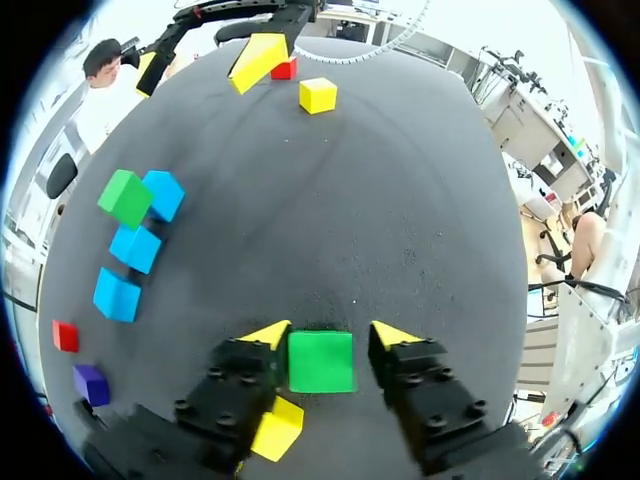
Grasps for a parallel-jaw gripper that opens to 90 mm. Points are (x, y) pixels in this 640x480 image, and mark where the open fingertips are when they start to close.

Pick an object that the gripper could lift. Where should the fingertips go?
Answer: [[294, 107], [337, 97]]

